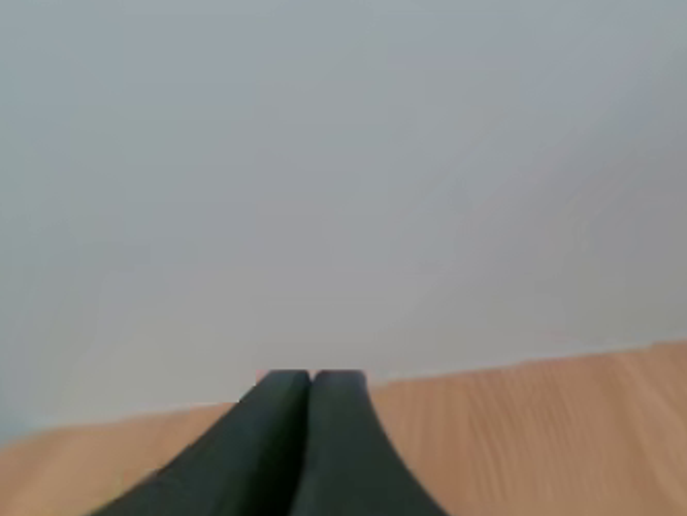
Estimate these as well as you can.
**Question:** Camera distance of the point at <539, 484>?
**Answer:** It's 394 mm away.

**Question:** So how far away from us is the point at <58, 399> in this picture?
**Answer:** About 563 mm.

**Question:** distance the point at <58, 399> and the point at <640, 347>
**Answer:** Just about 384 mm.

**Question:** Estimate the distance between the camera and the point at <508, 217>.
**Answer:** That's 476 mm.

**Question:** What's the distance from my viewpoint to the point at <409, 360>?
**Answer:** Its depth is about 521 mm.

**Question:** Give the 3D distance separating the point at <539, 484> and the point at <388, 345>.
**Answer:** Close to 151 mm.

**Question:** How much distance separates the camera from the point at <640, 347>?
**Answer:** Close to 491 mm.

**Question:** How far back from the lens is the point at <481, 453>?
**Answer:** Close to 428 mm.

